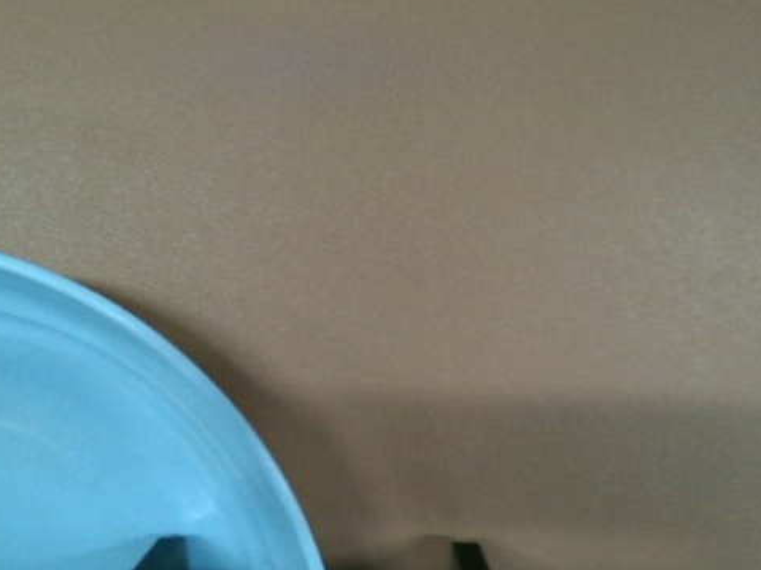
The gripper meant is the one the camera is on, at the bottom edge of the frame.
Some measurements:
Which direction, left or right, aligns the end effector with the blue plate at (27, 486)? Left, that's it.
